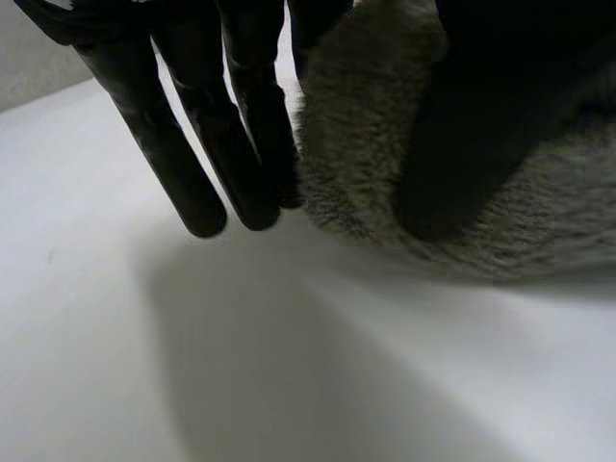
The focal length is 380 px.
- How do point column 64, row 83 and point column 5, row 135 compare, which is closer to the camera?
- point column 5, row 135
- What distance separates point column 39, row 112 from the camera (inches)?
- 20.2 in
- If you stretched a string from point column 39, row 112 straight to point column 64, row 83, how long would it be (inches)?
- 3.5 in
